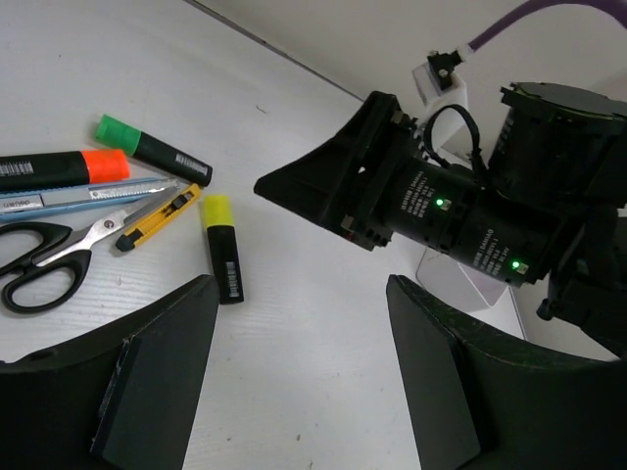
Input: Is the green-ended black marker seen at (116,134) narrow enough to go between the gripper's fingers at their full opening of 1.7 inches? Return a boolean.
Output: true
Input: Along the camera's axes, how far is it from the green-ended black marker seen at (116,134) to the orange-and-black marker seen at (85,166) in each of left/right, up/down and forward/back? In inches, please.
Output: 0.4 inches left / 1.3 inches down / 1.1 inches back
